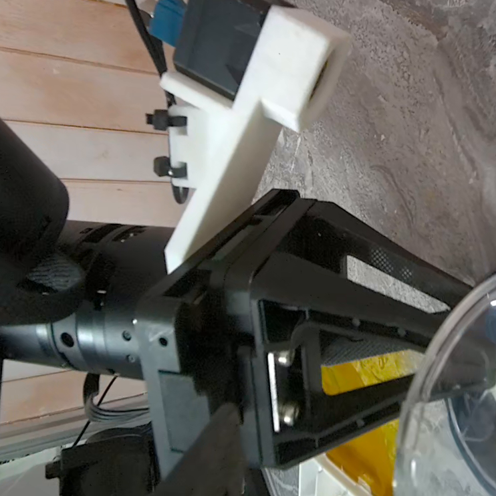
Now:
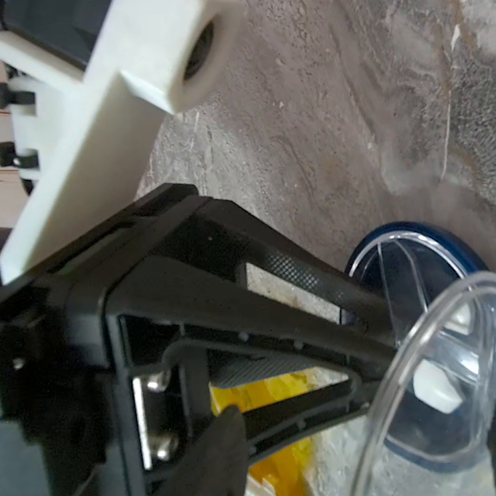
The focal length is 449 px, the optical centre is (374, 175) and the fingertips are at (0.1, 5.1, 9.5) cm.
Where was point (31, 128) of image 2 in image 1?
[182, 145]
